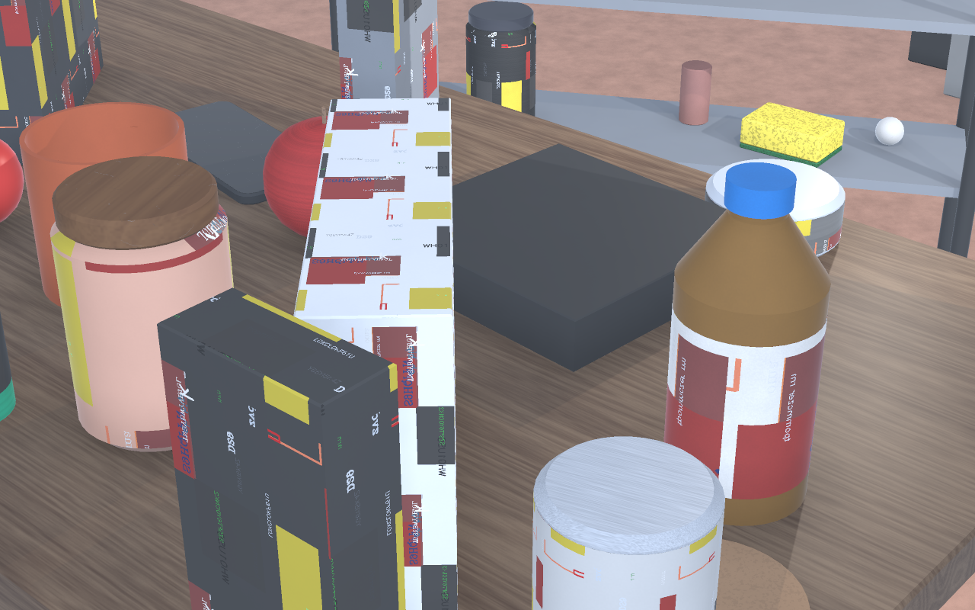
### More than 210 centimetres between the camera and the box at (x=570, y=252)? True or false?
False

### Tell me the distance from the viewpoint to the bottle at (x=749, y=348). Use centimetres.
Close to 66.9 centimetres.

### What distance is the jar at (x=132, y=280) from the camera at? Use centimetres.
I'd estimate 71.6 centimetres.

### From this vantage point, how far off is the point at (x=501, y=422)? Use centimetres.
The point at (x=501, y=422) sits about 79.1 centimetres away.

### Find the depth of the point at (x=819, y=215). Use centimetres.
About 92.8 centimetres.

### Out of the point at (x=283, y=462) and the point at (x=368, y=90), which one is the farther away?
The point at (x=368, y=90) is more distant.

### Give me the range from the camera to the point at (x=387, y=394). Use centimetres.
Around 51.1 centimetres.

